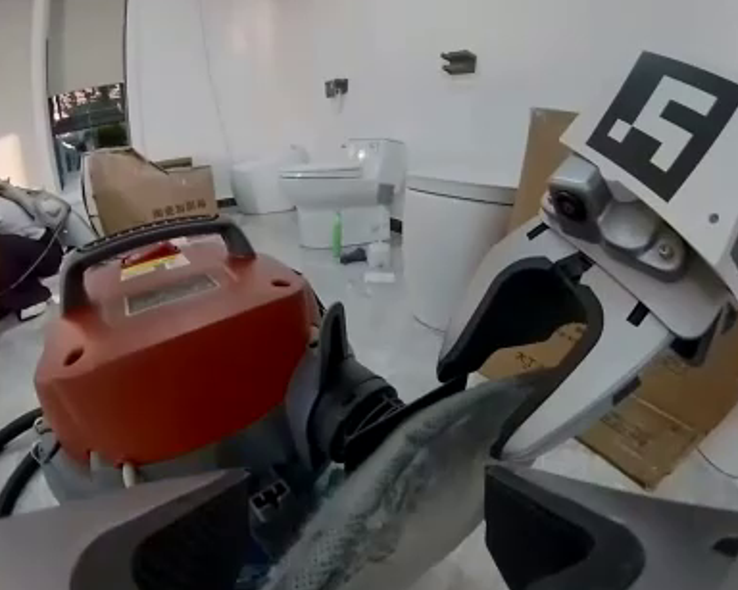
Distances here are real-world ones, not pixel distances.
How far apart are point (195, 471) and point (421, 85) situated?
203.6 cm

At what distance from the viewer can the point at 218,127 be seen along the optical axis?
2.529 meters

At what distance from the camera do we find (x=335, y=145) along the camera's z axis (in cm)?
230.8

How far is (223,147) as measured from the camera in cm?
263.2

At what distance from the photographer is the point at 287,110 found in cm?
267.0

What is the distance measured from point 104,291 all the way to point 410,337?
806 mm

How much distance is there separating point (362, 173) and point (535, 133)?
1180 millimetres

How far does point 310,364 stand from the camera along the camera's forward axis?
0.165 m

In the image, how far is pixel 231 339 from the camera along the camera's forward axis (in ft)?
0.451

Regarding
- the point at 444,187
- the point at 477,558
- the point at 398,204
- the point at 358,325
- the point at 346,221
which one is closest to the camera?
the point at 477,558

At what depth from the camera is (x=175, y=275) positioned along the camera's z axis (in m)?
0.198

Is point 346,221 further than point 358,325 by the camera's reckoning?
Yes

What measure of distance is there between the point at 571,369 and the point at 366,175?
1.643 metres

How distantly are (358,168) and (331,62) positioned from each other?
51.87 inches

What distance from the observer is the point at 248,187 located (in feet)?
7.887

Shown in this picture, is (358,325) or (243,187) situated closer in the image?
(358,325)

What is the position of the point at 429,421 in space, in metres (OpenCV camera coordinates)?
(0.028, 0.058, 0.124)

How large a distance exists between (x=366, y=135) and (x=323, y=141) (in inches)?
21.34

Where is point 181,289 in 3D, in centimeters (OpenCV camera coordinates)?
(-12.2, -0.6, 17.2)

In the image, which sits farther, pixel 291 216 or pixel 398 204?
pixel 291 216

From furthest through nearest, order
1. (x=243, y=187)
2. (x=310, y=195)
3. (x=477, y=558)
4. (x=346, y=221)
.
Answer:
(x=243, y=187), (x=346, y=221), (x=310, y=195), (x=477, y=558)

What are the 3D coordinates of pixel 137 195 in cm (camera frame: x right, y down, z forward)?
(-140.1, -64.5, 148.2)

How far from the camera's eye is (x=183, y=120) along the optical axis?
7.561 ft
